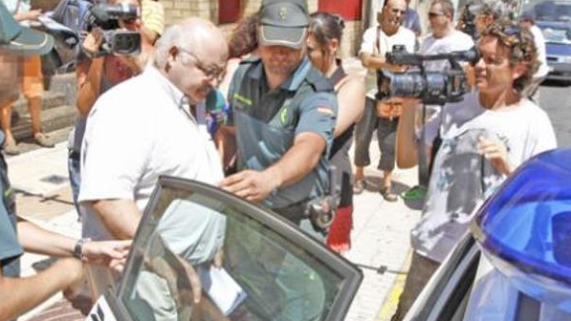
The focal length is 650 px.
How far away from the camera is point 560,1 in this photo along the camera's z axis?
19.4m

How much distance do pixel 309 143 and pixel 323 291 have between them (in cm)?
135

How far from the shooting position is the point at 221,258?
5.74ft

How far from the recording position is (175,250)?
1863 mm

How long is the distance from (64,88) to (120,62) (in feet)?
16.7

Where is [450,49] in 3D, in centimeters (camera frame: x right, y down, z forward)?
(150, -101, 594)

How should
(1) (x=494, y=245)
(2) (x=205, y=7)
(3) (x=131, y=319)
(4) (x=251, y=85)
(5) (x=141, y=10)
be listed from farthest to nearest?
1. (2) (x=205, y=7)
2. (5) (x=141, y=10)
3. (4) (x=251, y=85)
4. (3) (x=131, y=319)
5. (1) (x=494, y=245)

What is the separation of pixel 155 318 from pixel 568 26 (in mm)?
17629

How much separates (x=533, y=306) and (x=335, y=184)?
170 centimetres

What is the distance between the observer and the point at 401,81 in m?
2.74

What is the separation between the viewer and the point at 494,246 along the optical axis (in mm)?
1424

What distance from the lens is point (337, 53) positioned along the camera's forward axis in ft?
11.6

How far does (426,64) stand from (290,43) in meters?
0.93

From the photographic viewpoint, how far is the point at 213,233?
179 centimetres

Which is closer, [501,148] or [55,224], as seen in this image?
[501,148]

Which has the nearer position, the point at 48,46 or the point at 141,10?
the point at 48,46

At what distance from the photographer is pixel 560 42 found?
15.8 metres

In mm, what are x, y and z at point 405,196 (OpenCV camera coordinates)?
(899, 271, 4880)

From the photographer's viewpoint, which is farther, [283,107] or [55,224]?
[55,224]

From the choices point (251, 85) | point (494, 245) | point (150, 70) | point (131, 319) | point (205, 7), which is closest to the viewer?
point (494, 245)

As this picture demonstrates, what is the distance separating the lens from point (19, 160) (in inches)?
266

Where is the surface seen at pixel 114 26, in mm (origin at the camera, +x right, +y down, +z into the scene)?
(-998, -782, 3803)

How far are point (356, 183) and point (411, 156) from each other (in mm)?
3502
